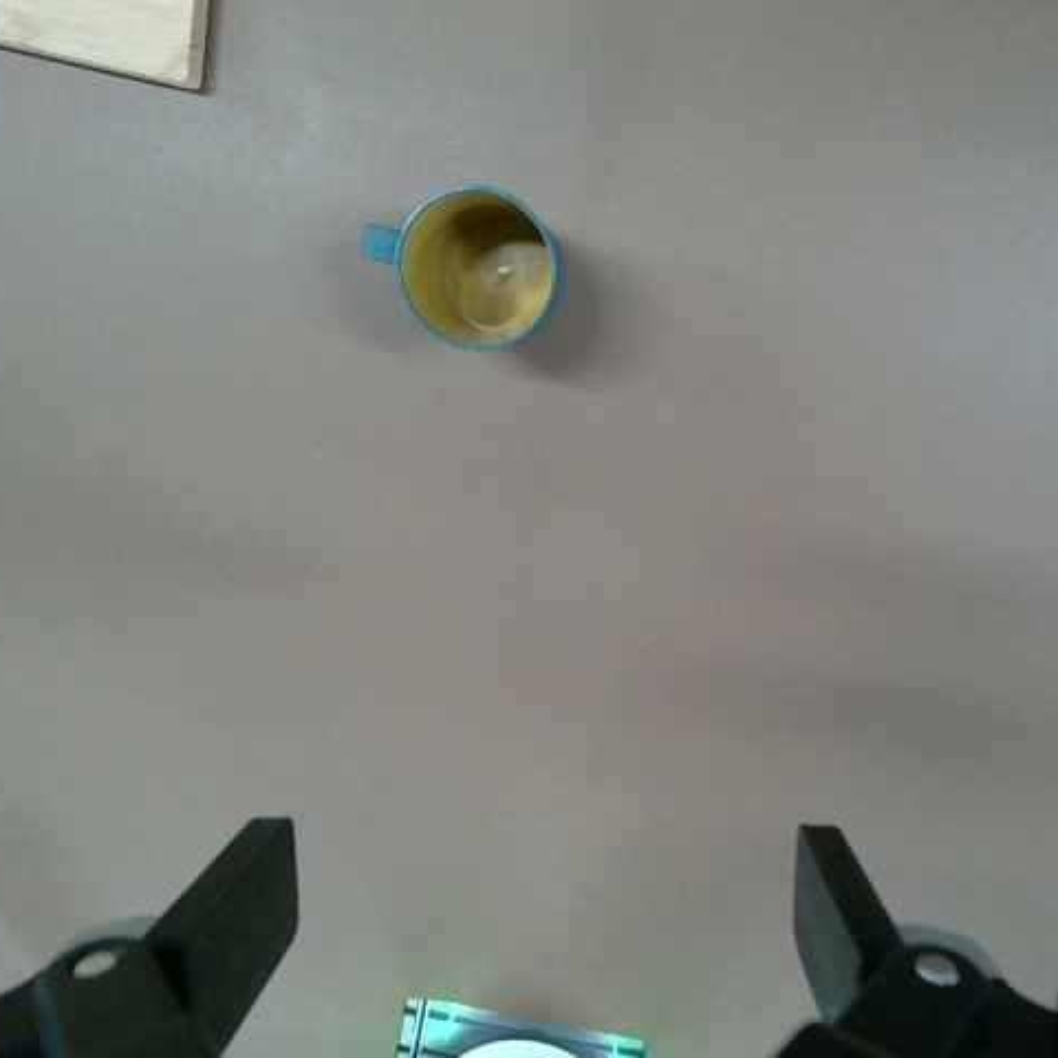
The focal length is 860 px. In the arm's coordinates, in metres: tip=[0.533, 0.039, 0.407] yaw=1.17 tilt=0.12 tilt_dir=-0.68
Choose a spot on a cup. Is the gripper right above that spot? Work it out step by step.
Cup: pixel (474, 258)
Spot straight below the gripper: (607, 479)
Error right in the image ≈ -0.081 m
Error up in the image ≈ 0.140 m
Image right, in the arm's axes = (cos(yaw), sin(yaw)) = (cos(1.17), sin(1.17)) = (0.390, 0.921)
Image up, in the arm's axes = (-sin(yaw), cos(yaw)) = (-0.921, 0.390)
Move = error right · image right + error up · image up = -0.081 · (0.390, 0.921) + 0.140 · (-0.921, 0.390) = (-0.161, -0.020) m
Target = tip + move = (0.533, 0.039) + (-0.161, -0.020) = (0.372, 0.019) m
Distance to move = √((-0.161)² + (-0.020)²) = 0.162 m
Lined up (within 0.02 m)? 0.162 ≥ 0.02, so no
